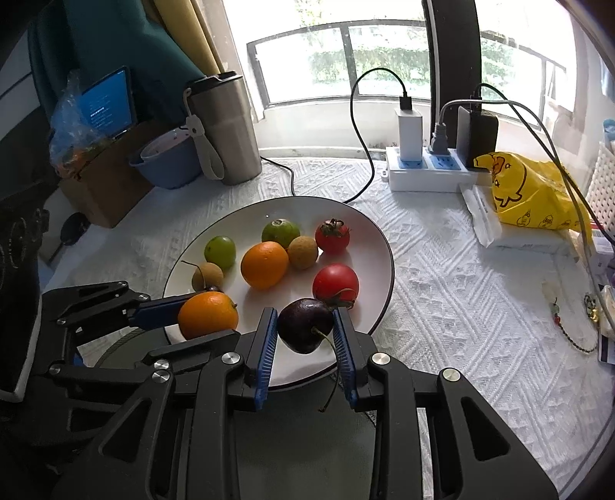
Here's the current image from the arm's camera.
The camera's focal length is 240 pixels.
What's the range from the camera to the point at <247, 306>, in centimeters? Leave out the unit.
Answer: 17.6
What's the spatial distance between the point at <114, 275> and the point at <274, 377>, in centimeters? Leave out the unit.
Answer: 28.1
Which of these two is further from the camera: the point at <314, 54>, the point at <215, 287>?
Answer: point at <314, 54>
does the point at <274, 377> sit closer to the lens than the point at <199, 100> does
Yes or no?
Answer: yes
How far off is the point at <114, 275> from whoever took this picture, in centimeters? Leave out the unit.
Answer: 24.8
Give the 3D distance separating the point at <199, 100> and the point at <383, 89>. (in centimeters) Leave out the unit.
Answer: 167.7
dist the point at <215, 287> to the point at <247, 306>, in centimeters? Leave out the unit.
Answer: 2.9
